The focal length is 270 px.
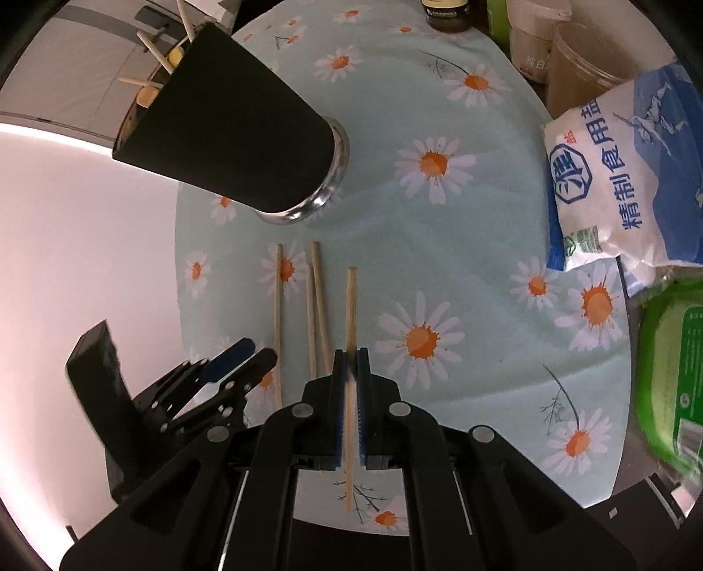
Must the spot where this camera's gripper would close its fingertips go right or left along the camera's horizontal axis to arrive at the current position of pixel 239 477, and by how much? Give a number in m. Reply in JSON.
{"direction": "left", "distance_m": 0.033}

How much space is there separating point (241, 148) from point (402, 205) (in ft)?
0.396

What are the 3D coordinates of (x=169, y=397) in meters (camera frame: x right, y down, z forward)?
(-0.149, 0.088, 0.176)

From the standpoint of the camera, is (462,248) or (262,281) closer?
(462,248)

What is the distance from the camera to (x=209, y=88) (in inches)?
3.83

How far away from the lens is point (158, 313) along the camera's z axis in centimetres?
76.4

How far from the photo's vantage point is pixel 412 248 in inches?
7.43

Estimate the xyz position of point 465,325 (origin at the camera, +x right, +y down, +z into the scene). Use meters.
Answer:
(0.079, 0.023, 0.170)

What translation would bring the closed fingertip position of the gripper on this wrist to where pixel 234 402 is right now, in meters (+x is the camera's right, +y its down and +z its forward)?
(-0.078, 0.039, 0.032)

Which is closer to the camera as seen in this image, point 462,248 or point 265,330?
point 462,248

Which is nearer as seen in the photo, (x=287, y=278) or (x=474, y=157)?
(x=474, y=157)

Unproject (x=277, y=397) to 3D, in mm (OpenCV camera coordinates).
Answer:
(-67, 100, 235)

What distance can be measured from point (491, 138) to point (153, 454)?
1.057 ft

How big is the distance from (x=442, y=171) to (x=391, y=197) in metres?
0.045

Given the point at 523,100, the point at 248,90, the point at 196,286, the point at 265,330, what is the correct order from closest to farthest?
1. the point at 248,90
2. the point at 523,100
3. the point at 265,330
4. the point at 196,286

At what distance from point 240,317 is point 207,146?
17.8cm

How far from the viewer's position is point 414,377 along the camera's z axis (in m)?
0.184

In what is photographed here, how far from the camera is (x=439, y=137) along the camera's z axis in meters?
0.180

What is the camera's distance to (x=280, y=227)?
0.797 ft

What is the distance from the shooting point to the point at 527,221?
151 mm

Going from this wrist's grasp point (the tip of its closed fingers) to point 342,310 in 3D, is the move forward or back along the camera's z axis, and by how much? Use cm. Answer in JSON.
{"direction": "forward", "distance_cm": 8.2}

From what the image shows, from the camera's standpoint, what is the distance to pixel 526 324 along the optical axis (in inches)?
5.96

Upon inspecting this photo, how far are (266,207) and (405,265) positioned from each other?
5.00 inches

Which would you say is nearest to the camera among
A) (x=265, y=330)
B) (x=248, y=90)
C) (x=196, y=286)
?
(x=248, y=90)

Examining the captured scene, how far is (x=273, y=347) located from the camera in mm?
241

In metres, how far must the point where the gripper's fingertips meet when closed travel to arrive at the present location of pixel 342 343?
0.081

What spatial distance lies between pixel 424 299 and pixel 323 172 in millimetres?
130
